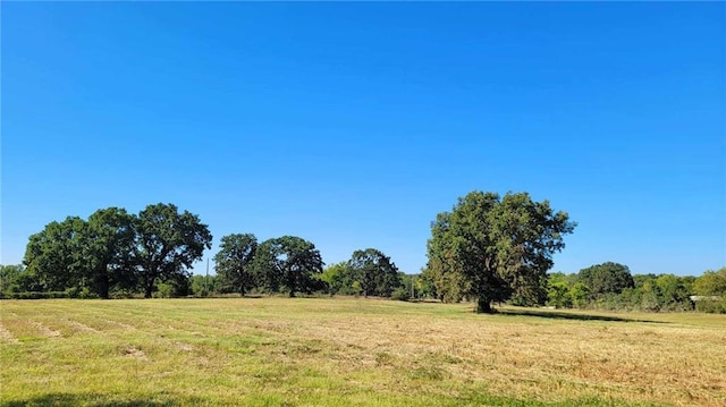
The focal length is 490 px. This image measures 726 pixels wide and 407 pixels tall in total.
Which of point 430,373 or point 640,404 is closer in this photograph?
point 640,404

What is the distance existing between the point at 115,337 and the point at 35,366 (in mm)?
7061

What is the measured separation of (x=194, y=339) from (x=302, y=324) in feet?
35.3

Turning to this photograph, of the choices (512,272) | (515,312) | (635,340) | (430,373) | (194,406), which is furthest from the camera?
(515,312)

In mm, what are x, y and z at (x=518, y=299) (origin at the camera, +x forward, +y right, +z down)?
(50594, 16047, 9920)

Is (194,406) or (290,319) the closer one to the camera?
(194,406)

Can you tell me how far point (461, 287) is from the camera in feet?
160

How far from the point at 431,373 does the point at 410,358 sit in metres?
2.80

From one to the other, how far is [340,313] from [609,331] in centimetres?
2380

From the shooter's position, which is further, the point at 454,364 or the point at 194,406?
the point at 454,364

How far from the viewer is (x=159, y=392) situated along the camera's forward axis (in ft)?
35.4

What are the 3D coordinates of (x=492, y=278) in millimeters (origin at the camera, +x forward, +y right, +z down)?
(50375, 13305, 7669)

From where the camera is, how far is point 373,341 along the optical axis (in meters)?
21.3

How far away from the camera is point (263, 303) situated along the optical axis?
6700 centimetres

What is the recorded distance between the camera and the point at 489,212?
50.1 metres

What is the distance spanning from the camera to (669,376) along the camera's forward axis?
13.7 meters

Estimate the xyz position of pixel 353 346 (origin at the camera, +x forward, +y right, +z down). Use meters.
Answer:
(19.52, -0.38, 5.67)

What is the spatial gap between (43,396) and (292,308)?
42.7m

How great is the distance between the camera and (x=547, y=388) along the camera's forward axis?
39.1 feet

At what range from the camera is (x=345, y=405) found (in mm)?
9906

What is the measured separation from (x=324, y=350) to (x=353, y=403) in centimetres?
813

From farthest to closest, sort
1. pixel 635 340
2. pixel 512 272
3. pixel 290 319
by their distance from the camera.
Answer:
pixel 512 272, pixel 290 319, pixel 635 340

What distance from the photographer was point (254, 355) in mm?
16438
